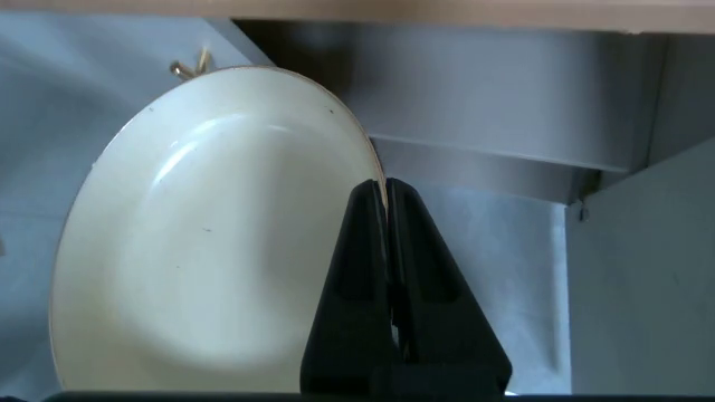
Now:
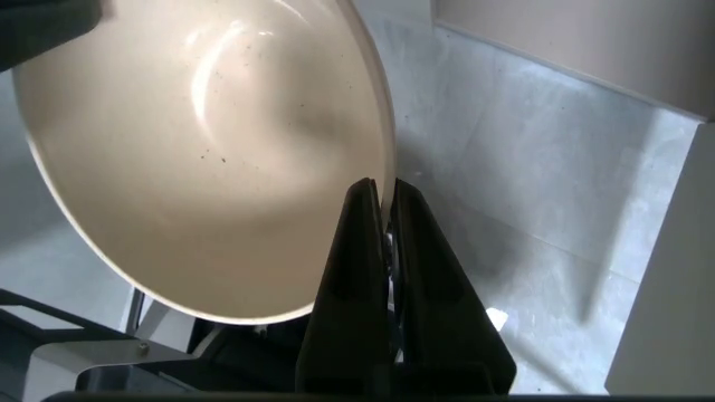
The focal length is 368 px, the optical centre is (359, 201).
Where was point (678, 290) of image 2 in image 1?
[578, 324]
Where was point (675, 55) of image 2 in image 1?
[533, 171]
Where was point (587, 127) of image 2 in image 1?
[509, 220]
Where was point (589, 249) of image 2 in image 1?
[539, 308]
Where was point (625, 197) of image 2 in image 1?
[550, 264]
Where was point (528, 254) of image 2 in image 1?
[497, 320]
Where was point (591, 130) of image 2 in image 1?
[512, 221]
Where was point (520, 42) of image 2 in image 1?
[439, 179]
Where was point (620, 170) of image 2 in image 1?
[541, 245]
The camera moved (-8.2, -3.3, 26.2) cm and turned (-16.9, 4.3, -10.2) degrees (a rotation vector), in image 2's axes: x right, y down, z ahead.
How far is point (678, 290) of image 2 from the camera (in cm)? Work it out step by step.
Same point in image 1: (578, 324)
Lens distortion: small
Corrected for the turn = (578, 324) rotated by (16.9, -4.3, 10.2) degrees = (517, 240)
Parallax in x = 517 - 678 = -161 px
Pixels from centre = 517 - 359 = 158 px
Depth = (focal length * move right - pixels from centre * move ahead) / parallax = (368 * (-8.2) - 158 * 26.2) / (-161) = (-3017.6 - 4139.6) / (-161) = -7157.2 / (-161) = 44.5 cm
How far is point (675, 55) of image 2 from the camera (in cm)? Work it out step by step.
Same point in image 1: (533, 171)
Lens distortion: small
Corrected for the turn = (533, 171) rotated by (16.9, -4.3, 10.2) degrees = (521, 90)
Parallax in x = 521 - 675 = -154 px
Pixels from centre = 521 - 359 = 162 px
Depth = (focal length * move right - pixels from centre * move ahead) / parallax = (368 * (-8.2) - 162 * 26.2) / (-154) = (-3017.6 - 4244.4) / (-154) = -7262 / (-154) = 47.2 cm
